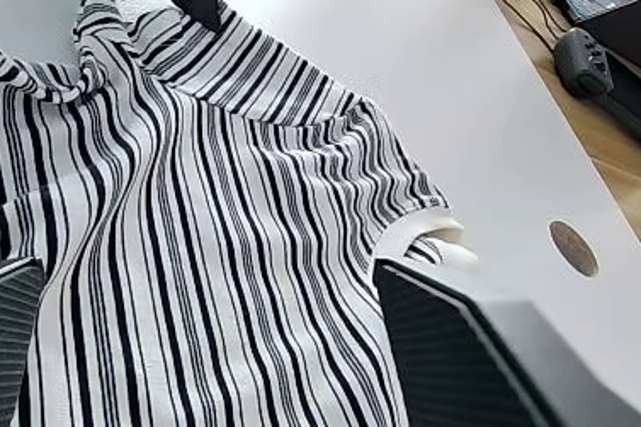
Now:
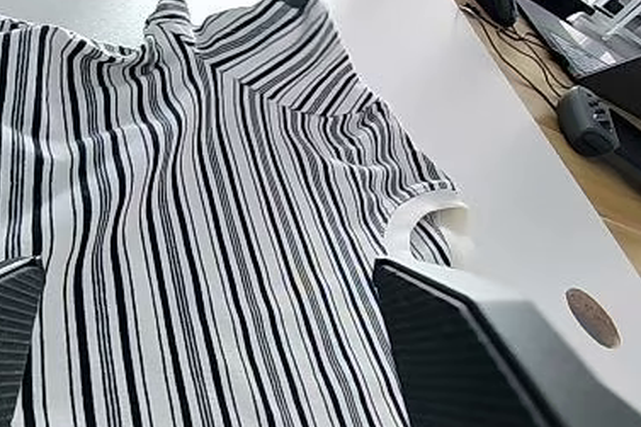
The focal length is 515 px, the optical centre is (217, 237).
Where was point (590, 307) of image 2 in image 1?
[573, 239]
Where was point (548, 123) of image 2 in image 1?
[545, 65]
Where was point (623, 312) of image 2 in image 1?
[604, 246]
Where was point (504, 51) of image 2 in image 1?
out of view
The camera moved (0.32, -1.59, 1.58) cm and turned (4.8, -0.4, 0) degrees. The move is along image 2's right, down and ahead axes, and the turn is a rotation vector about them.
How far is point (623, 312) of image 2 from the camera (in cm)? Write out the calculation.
Match in image 1: (604, 246)
Lens distortion: small
Without the rotation = (604, 246) rotated by (-4.8, 0.4, 0) degrees = (612, 289)
Parallax in y = 289 - 312 = -23 px
Pixels from centre = 289 - 237 = 52 px
Depth = (focal length · move down - pixels from centre · move ahead) / parallax = (515 · (-1.59) - 52 · 1.58) / (-23) = (-818.85 - 82.16) / (-23) = -901.01 / (-23) = 39.2 cm
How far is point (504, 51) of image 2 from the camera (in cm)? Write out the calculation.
Match in image 1: out of view, so can't triangulate
Depth ≈ 66.8 cm
